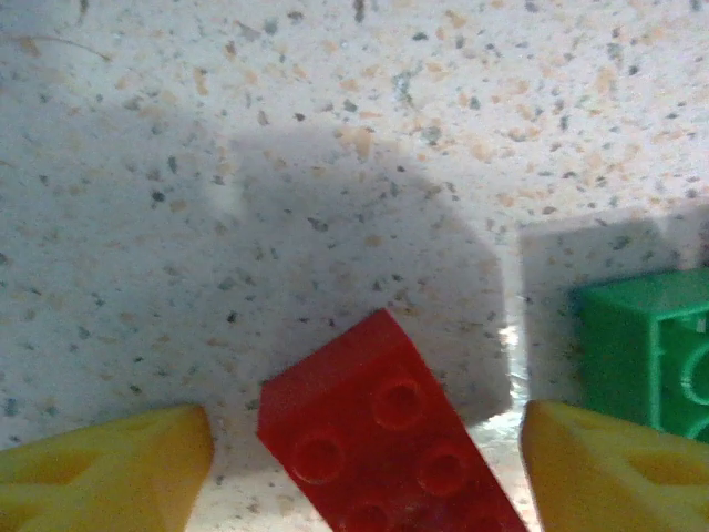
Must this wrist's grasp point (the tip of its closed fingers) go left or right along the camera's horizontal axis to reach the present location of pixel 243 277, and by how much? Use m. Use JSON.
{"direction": "left", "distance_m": 0.024}

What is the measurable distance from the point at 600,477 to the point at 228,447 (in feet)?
0.232

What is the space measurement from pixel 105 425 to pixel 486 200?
0.282 ft

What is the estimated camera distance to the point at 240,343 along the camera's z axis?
3.51 inches

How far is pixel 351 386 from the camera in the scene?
74mm

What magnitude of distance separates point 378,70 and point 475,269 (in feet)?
0.151

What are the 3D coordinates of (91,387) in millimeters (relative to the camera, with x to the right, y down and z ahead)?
(-53, 25, 86)

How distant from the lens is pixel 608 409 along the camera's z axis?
0.095m

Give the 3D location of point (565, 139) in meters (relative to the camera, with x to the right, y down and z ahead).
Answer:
(0.046, -0.027, 0.092)

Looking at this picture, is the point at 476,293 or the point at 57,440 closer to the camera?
the point at 57,440

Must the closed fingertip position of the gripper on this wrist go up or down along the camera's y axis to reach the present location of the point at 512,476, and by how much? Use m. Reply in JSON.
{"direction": "down", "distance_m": 0.018}

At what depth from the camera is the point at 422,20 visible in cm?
8.3

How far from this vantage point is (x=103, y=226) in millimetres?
81

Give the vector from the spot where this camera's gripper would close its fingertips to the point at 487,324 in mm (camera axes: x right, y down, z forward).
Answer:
(29, -21, 4)

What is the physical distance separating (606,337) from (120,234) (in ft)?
0.331

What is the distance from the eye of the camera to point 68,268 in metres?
0.081

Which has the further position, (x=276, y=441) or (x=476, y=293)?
(x=476, y=293)

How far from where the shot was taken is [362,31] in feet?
0.269

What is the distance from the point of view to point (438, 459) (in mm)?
80

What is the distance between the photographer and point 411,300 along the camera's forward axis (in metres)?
0.093

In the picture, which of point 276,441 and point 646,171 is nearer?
point 276,441

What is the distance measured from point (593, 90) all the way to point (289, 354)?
86 millimetres

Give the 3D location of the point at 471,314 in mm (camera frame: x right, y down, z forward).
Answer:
(26, 11, 96)

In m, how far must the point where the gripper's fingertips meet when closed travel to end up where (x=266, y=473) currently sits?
0.024

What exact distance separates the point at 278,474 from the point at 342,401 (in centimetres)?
3.5
